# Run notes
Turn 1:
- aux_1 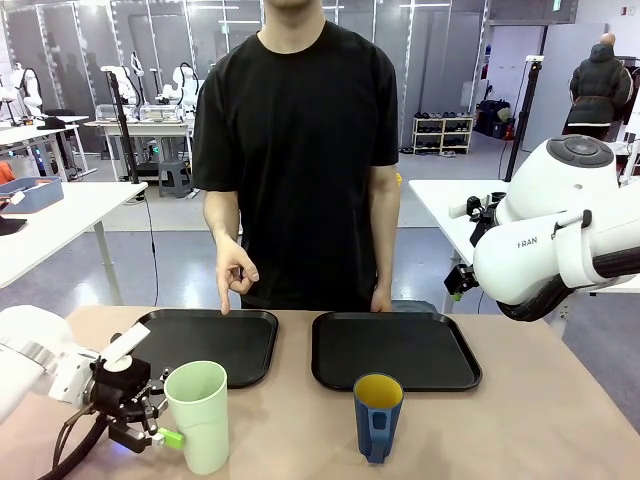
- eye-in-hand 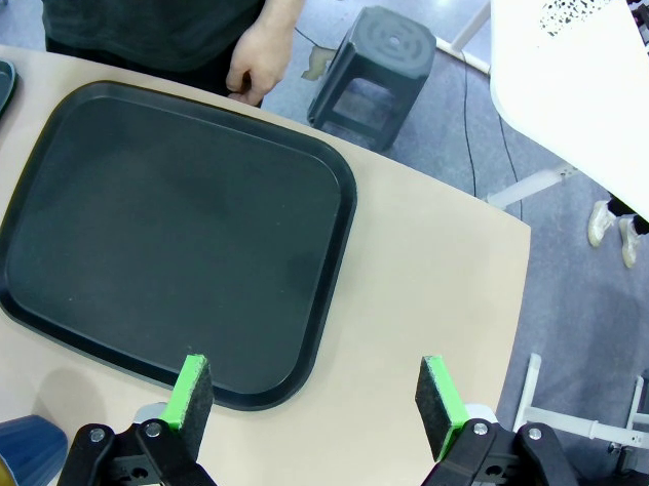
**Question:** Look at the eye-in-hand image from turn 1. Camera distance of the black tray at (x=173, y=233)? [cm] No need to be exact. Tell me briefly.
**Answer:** About 33 cm.

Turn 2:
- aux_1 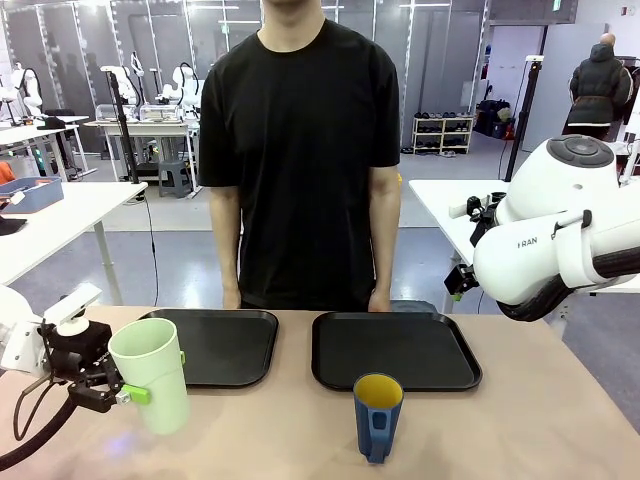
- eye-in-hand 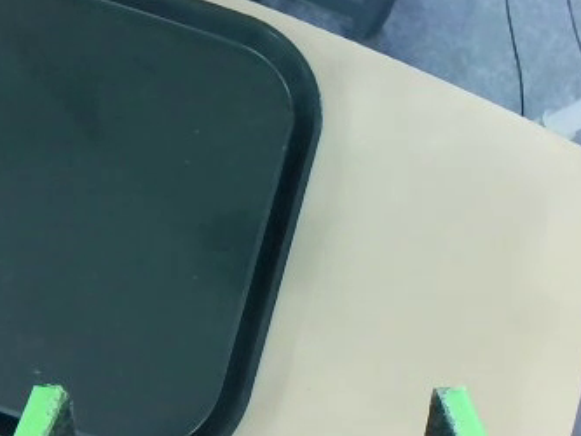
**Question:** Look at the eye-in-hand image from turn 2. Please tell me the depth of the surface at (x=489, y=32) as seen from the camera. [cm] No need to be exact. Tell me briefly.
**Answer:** Around 144 cm.

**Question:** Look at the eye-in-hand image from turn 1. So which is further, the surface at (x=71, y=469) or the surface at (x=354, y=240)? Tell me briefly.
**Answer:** The surface at (x=354, y=240) is the farther one.

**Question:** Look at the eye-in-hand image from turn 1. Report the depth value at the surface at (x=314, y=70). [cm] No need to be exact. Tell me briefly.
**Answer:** The surface at (x=314, y=70) sits about 137 cm away.

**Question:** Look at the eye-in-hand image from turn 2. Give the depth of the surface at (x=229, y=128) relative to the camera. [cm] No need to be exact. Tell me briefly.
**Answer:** Estimated at 36 cm.

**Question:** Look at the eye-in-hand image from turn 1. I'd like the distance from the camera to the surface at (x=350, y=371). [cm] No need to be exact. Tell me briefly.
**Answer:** Roughly 34 cm from the viewpoint.

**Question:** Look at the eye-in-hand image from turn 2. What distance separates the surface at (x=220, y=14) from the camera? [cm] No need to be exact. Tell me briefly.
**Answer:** Roughly 36 cm.

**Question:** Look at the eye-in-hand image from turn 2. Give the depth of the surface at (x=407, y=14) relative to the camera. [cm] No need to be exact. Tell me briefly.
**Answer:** Roughly 139 cm.

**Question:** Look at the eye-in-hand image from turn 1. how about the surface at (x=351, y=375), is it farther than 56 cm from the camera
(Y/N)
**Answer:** N.

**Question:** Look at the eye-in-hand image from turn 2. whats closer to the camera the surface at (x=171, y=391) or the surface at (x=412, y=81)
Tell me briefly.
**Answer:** I'd say the surface at (x=171, y=391).

